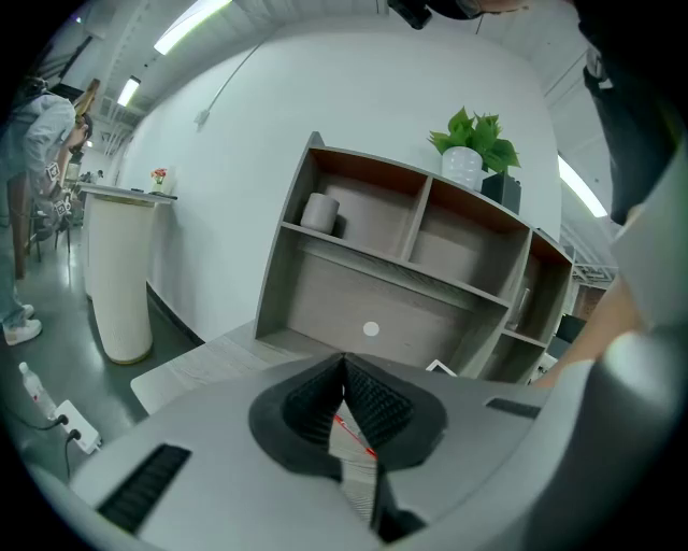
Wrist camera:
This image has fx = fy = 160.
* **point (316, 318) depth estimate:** 523 millimetres.
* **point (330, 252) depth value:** 476 millimetres.
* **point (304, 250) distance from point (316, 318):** 224 millimetres.
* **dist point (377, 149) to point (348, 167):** 156 millimetres.
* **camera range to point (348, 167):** 390 millimetres.
